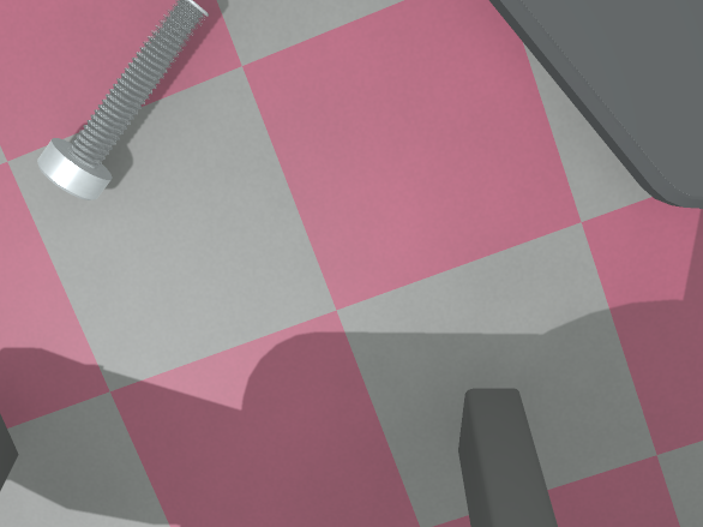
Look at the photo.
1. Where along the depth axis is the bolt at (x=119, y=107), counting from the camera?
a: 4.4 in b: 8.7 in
a: 4.4 in
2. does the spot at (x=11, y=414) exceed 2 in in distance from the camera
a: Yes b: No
a: Yes
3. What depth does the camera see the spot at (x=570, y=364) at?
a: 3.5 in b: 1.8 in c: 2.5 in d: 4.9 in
d: 4.9 in
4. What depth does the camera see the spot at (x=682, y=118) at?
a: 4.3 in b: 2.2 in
a: 4.3 in
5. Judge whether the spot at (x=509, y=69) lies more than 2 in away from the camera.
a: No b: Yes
b: Yes
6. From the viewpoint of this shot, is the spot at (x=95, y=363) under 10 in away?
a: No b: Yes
b: Yes
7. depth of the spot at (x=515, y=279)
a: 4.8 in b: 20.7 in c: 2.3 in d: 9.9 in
a: 4.8 in
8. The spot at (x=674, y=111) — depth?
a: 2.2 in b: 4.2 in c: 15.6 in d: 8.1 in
b: 4.2 in
